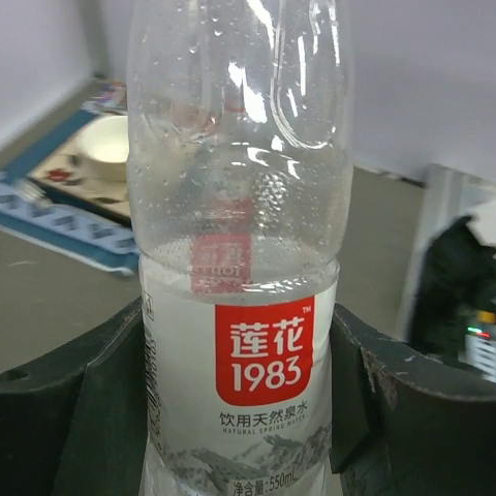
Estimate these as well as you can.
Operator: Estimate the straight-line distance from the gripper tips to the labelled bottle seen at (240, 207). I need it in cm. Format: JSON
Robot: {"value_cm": 7.3}
